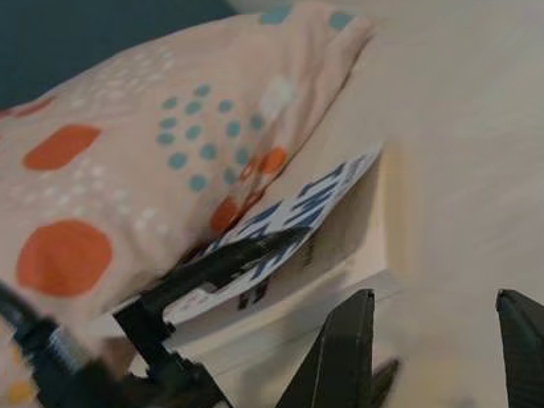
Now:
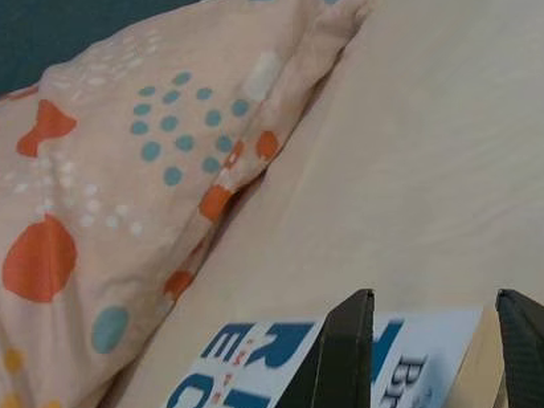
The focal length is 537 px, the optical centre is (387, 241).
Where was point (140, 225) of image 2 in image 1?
[166, 229]
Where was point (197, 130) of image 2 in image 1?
[220, 140]
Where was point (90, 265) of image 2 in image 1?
[120, 265]
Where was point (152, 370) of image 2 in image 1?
hidden
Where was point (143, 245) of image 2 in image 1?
[168, 248]
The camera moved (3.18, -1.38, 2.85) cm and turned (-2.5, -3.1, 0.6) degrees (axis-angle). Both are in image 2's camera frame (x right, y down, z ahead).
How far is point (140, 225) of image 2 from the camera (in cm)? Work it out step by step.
Same point in image 1: (166, 229)
Lens distortion: small
Without the rotation = (166, 229) rotated by (2.5, 3.1, -0.6) degrees = (199, 208)
Disparity in x = 199 − 140 = 59 px
Pixels from centre = 199 − 387 = -188 px
Depth = (focal length × move right − pixels from centre × move ahead) ÷ disparity = (537 × 3.18 − (-188) × 2.85) ÷ 59 = (1707.66 − (-535.8)) ÷ 59 = 2243.46 ÷ 59 = 38.0 cm
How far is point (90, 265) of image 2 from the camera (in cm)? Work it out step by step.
Same point in image 1: (120, 265)
Lens distortion: small
Without the rotation = (120, 265) rotated by (2.5, 3.1, -0.6) degrees = (156, 244)
Disparity in x = 156 − 90 = 66 px
Pixels from centre = 156 − 387 = -231 px
Depth = (focal length × move right − pixels from centre × move ahead) ÷ disparity = (537 × 3.18 − (-231) × 2.85) ÷ 66 = (1707.66 − (-658.35)) ÷ 66 = 2366.01 ÷ 66 = 35.8 cm
